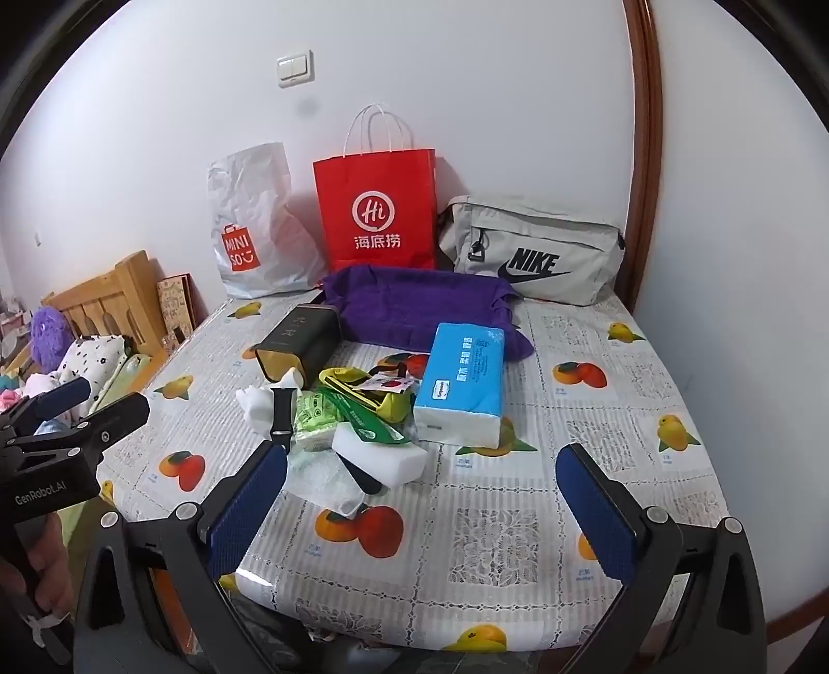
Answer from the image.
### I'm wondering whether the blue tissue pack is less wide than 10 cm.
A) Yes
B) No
A

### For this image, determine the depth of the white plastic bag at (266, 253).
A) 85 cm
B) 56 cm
B

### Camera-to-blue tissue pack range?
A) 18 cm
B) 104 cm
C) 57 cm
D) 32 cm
D

